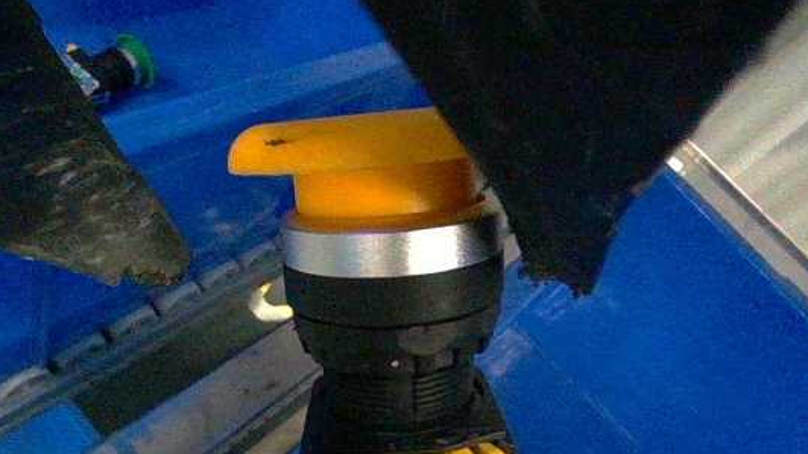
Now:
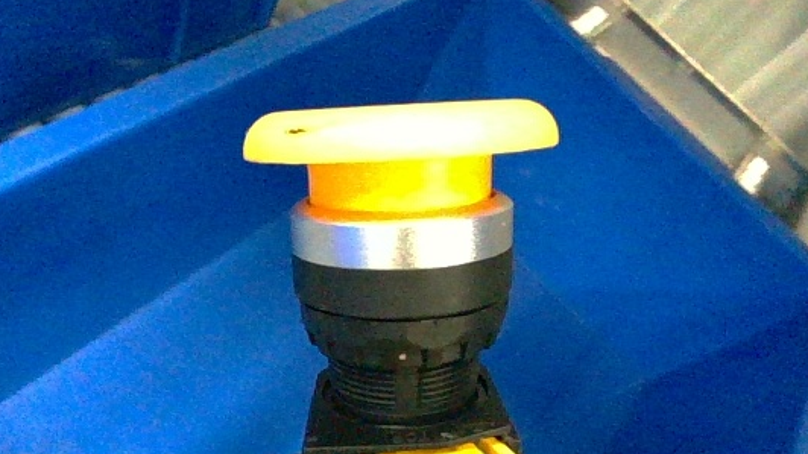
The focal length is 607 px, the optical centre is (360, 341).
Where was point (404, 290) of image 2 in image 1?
moved
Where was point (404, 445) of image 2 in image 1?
moved
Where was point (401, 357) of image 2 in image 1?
moved
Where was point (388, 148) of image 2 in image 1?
moved
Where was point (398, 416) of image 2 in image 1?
moved
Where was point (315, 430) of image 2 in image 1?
on the gripper
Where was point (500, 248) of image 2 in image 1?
moved
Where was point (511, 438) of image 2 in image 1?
on the gripper
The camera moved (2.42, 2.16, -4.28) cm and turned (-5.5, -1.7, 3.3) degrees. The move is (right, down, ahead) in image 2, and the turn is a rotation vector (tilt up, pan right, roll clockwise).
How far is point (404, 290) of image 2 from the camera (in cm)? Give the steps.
Match in image 1: it moved, so can't triangulate
Depth: about 7.2 cm
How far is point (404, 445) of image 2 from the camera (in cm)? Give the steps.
Match in image 1: it moved, so can't triangulate
Depth: about 7.8 cm
